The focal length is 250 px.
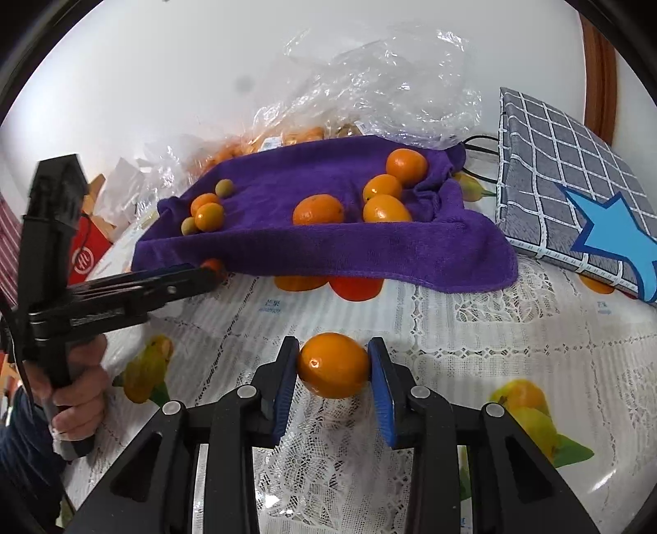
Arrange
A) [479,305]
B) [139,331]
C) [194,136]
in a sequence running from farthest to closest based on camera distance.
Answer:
[194,136] > [139,331] > [479,305]

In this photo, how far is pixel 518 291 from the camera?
133 millimetres

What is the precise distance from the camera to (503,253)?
0.138m

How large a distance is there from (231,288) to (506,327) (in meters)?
0.200

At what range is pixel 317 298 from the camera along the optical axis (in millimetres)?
172

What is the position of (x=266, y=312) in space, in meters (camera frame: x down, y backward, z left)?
(0.023, -0.171, 0.047)

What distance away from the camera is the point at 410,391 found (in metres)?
0.078

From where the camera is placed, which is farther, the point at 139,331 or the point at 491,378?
the point at 139,331

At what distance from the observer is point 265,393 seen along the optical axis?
0.078 metres

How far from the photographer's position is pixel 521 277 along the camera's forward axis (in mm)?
139

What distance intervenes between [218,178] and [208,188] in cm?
2.9

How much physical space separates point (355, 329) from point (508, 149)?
10.72 inches

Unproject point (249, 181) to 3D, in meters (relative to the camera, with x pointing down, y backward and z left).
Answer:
(-0.145, -0.341, 0.124)

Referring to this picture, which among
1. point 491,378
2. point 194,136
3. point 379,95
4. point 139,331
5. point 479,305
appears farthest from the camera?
point 194,136

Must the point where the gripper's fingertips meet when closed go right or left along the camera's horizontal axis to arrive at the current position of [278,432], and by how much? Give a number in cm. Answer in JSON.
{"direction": "left", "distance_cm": 1.8}

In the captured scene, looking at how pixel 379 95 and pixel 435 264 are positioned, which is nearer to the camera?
pixel 435 264

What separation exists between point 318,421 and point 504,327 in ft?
0.381

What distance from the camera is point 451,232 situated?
0.135m

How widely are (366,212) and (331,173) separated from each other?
140mm

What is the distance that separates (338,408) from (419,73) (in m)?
0.363

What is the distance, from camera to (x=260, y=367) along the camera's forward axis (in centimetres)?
9.3

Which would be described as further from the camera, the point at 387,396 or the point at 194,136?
the point at 194,136

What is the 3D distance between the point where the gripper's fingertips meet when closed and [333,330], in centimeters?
2.2

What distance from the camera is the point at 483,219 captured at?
0.134 m

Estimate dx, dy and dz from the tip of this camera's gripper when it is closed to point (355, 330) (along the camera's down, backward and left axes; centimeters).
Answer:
(-0.7, -1.8, -1.2)

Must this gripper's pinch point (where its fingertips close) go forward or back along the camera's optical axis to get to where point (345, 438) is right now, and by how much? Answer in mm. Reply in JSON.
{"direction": "back", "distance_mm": 25}

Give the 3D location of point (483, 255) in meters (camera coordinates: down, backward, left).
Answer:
(-0.015, -0.135, -0.092)
